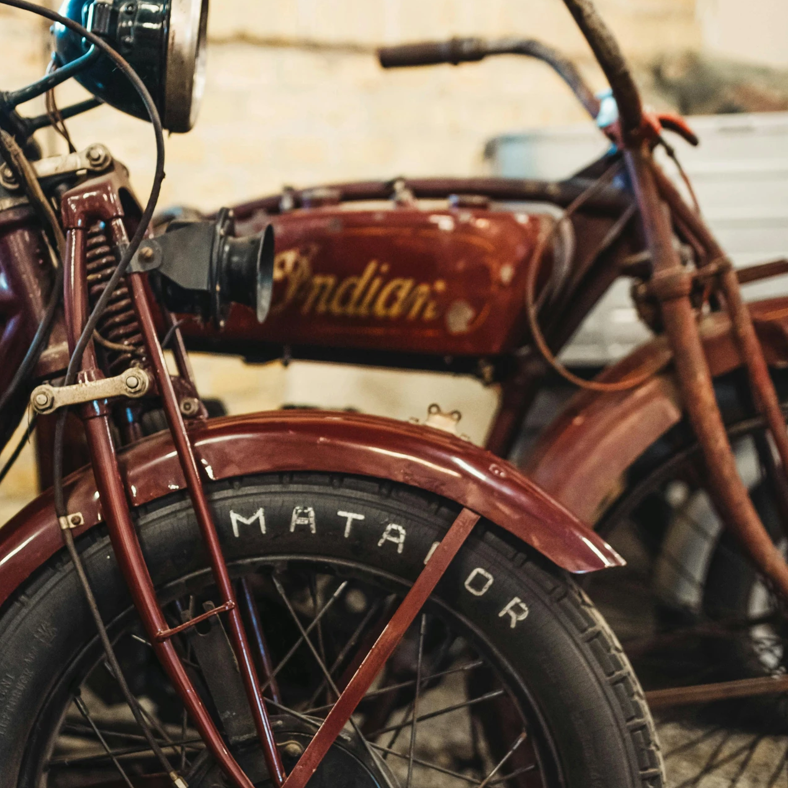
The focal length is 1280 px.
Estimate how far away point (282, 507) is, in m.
1.14
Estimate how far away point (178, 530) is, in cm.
113.7
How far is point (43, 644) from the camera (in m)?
1.13
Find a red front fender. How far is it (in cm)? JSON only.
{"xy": [145, 486], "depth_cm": 113.6}
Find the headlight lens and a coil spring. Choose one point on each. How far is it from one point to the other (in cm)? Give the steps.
Headlight lens: at (147, 38), depth ~ 115.7 cm
Coil spring: at (120, 298), depth ~ 117.3 cm
Offset in the image plane ~ 23.5 cm
Depth offset = 117.3 - 115.7 = 1.6 cm
Straight-line distance = sqrt(offset in the image plane**2 + depth offset**2) = sqrt(23.5**2 + 1.6**2) = 23.6 cm
